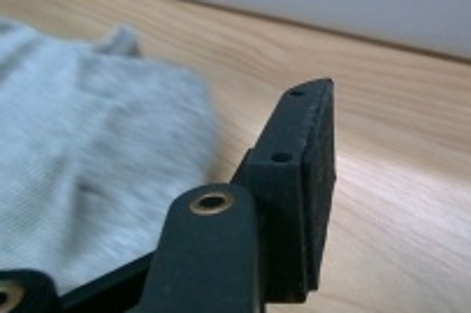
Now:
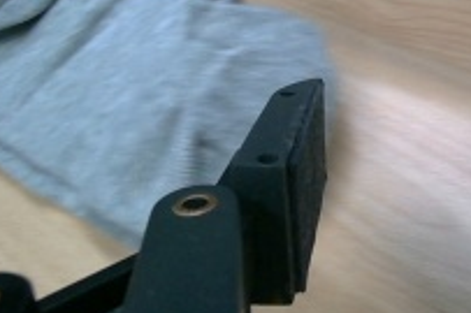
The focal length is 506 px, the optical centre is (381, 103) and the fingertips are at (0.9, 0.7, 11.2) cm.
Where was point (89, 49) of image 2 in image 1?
out of view
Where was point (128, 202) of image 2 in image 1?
[11, 249]
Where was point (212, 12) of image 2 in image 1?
[100, 65]
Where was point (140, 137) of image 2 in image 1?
[27, 185]
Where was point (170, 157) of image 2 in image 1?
[53, 203]
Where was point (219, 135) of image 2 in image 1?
[102, 180]
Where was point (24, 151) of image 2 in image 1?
out of view
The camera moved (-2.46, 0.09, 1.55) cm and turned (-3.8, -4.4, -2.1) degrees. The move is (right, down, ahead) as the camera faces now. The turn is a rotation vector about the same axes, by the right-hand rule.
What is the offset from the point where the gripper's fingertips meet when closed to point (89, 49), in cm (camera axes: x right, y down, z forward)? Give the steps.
In image 1: out of view, so can't triangulate
Estimated depth ≈ 17.3 cm
Right of the camera = (x - centre x) * depth / focal length = (89 - 381) * 17.3 / 506 = -10.0 cm
Down from the camera = (y - centre y) * depth / focal length = (49 - 103) * 17.3 / 506 = -1.8 cm
From the fingertips = (right, down, depth) - fingertips = (-10.0, -1.8, 17.3) - (0.9, 0.7, 11.2) = (-10.9, -2.5, 6.1) cm
Between the fingers? no
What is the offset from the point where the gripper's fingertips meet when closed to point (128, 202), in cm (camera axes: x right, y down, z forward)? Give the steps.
In image 1: (11, 249)
Lens distortion: small
Corrected for the turn = (11, 249) rotated by (3.8, 4.4, 2.1) degrees = (68, 195)
Parallax in x = 68 - 128 = -60 px
Pixels from centre = 68 - 381 = -313 px
Depth = (focal length * move right - pixels from centre * move ahead) / parallax = (506 * (-2.46) - (-313) * 1.55) / (-60) = (-1244.76 - (-485.15)) / (-60) = -759.61 / (-60) = 12.7 cm
Right of the camera = (x - centre x) * depth / focal length = (128 - 381) * 12.7 / 506 = -6.3 cm
Down from the camera = (y - centre y) * depth / focal length = (202 - 103) * 12.7 / 506 = 2.5 cm
From the fingertips = (right, down, depth) - fingertips = (-6.3, 2.5, 12.7) - (0.9, 0.7, 11.2) = (-7.2, 1.8, 1.5) cm
Between the fingers? no
